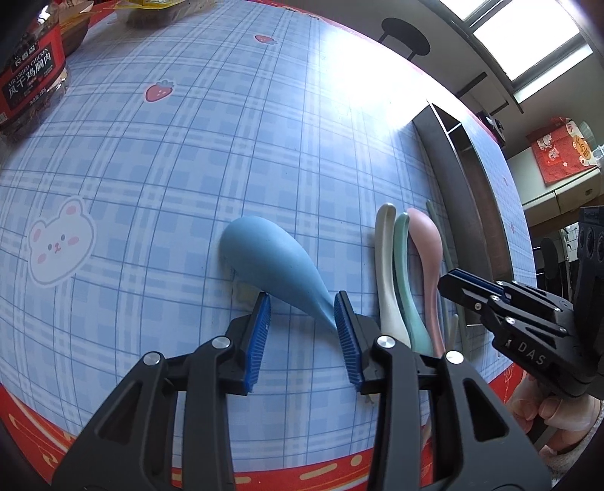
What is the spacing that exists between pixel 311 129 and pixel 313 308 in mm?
142

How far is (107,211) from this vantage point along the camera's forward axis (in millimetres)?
103

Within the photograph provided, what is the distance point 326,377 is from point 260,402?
0.044 m

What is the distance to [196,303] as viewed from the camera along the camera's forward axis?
11.4 centimetres

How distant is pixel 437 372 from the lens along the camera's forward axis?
6.3 centimetres

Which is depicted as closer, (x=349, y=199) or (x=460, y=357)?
(x=460, y=357)

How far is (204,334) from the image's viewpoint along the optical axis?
4.36 inches

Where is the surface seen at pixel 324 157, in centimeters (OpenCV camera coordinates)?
(1.8, -6.7, 17.5)

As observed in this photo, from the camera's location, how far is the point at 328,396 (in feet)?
0.412

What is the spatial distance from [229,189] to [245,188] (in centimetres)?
1.0

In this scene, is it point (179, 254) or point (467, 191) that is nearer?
point (179, 254)

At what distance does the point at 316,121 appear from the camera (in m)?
0.184

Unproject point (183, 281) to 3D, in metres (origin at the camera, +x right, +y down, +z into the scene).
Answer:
(-0.065, 0.021, 0.114)

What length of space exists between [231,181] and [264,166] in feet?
0.086

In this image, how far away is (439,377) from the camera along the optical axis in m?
0.061

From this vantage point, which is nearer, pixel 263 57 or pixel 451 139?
pixel 263 57

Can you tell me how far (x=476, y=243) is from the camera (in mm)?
187

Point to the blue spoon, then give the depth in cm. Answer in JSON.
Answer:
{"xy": [272, 264], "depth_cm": 11.8}
